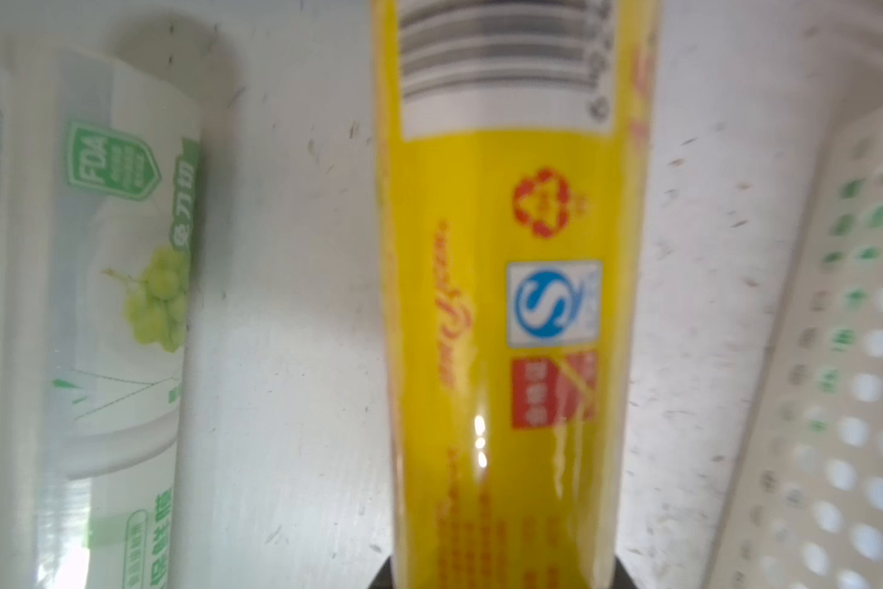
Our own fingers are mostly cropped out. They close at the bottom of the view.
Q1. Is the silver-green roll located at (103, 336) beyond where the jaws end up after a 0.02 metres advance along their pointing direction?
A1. yes

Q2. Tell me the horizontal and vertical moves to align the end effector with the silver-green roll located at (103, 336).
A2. 0.123 metres to the left, 0.034 metres up

